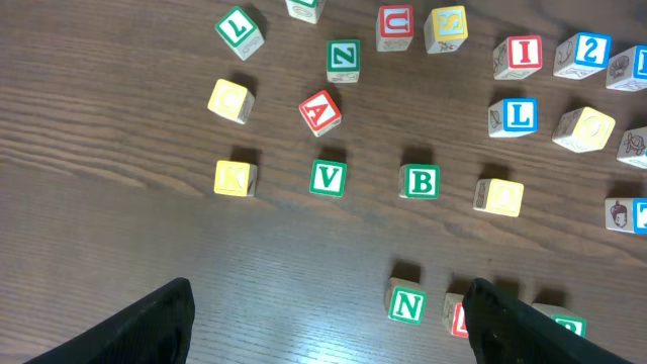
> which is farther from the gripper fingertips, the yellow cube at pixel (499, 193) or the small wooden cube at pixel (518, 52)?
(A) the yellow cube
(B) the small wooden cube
(B)
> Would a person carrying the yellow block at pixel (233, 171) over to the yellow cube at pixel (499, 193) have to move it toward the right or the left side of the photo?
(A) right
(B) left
(A)
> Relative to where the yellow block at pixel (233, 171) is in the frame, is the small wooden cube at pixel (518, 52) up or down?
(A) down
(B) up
(B)
